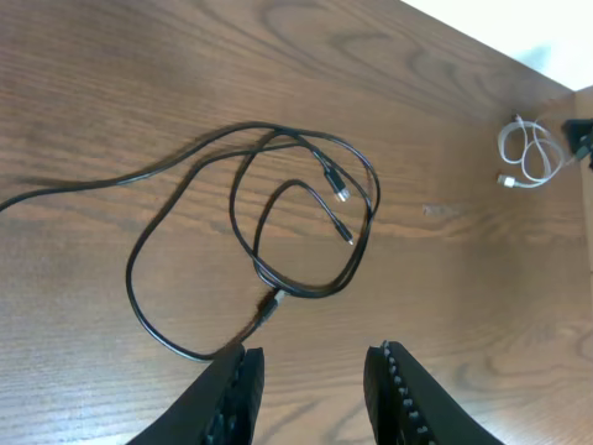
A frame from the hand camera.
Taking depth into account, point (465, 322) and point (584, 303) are 423 mm apart.
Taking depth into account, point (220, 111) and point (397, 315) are 331 mm apart.
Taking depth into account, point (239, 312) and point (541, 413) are 620 mm apart.
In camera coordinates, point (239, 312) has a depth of 402 mm.
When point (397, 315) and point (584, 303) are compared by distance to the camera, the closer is point (397, 315).
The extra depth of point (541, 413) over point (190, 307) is 306 mm.
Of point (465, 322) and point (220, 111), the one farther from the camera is point (465, 322).
